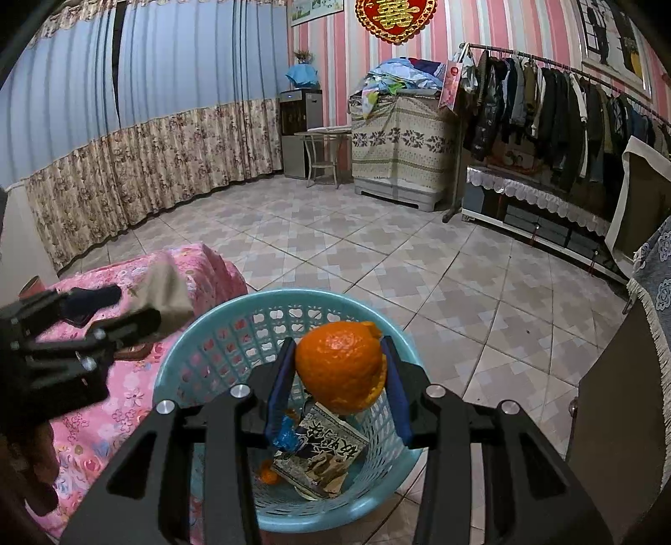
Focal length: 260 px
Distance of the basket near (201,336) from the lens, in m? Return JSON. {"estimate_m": 0.247}
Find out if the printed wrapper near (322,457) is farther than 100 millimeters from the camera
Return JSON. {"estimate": true}
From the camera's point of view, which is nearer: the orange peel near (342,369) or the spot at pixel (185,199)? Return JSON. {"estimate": "orange peel near (342,369)"}
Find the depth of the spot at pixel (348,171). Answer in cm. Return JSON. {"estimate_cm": 247.4}
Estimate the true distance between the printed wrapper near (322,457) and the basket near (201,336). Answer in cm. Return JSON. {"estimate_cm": 21.0}
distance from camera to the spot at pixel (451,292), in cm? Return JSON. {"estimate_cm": 106.1}
